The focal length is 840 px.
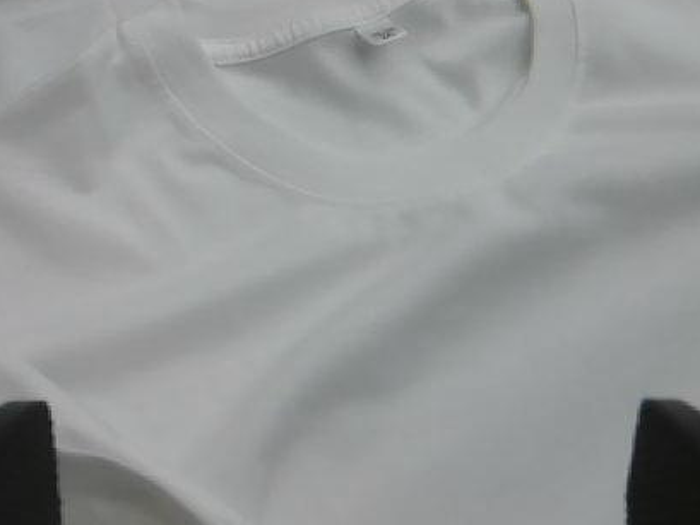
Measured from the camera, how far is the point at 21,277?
0.923ft

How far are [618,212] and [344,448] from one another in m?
0.146

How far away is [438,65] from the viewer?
0.344 meters

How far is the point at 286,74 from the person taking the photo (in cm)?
32.8

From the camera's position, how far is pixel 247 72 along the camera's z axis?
0.324 metres

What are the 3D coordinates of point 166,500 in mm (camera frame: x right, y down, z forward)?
(-57, 75, 269)

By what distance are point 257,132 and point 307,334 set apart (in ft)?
0.262

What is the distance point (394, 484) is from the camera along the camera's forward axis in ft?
0.936

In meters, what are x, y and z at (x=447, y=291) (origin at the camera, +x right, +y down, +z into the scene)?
(0.036, 0.011, 0.312)

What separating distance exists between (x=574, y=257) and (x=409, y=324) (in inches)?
2.87

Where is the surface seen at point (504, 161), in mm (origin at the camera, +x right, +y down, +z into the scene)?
(61, -40, 335)

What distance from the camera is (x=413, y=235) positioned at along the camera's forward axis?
1.039ft

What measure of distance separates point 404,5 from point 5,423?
282 mm

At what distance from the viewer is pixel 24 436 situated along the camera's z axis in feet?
0.354

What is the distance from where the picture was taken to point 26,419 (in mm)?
109

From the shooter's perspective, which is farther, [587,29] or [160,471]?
[587,29]

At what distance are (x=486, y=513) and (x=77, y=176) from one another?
0.598 feet

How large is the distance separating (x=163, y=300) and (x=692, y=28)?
26.2cm

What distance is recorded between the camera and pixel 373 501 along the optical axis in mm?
282
